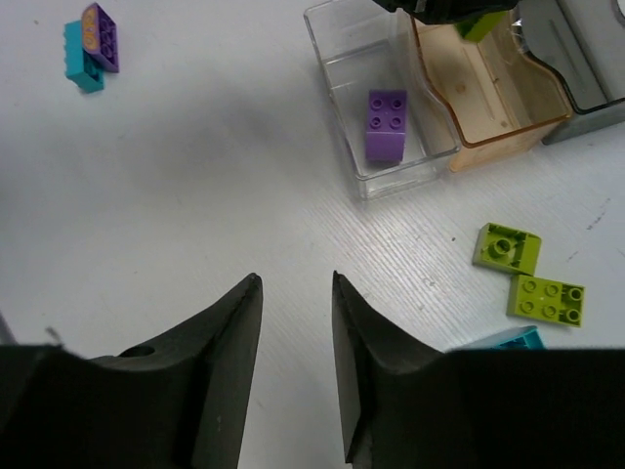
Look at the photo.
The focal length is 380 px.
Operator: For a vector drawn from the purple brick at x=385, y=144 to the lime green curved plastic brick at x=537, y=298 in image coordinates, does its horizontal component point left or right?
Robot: right
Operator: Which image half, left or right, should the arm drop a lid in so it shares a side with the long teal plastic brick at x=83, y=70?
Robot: left
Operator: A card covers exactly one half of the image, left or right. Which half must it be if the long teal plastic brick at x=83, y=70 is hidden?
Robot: left
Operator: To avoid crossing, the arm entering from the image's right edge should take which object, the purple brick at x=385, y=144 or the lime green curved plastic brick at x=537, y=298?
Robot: the lime green curved plastic brick
